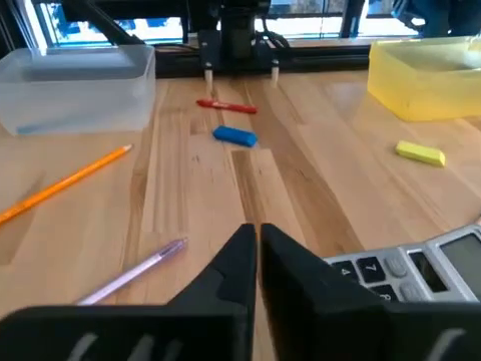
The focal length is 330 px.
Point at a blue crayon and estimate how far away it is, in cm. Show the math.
Position in the image: (228, 134)
Edges: (214, 131), (257, 141)
Span in the image = √((257 - 214)² + (141 - 131)²) = 44 px
True span ≈ 5.2 cm
Distance = focal length × true span / span in the image = 330 × 5.2 / 44 = 39.0 cm
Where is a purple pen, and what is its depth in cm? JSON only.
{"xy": [175, 246], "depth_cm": 24.9}
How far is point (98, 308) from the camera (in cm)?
3.6
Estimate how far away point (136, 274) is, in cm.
22.9
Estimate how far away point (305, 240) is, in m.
0.26
